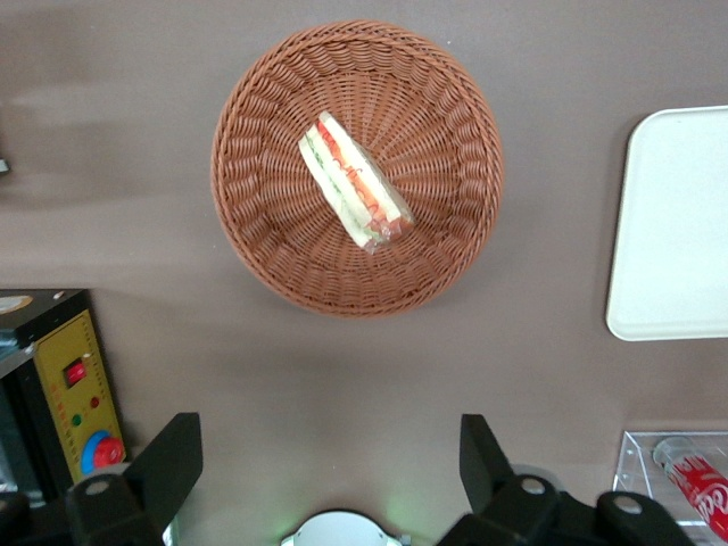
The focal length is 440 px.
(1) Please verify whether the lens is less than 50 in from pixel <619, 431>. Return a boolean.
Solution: true
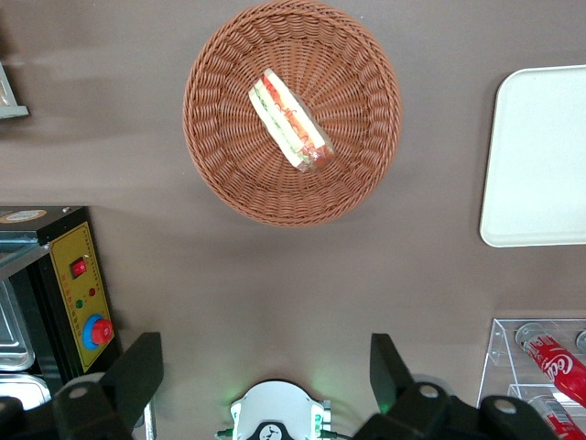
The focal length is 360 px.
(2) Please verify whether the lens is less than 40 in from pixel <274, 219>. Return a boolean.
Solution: true
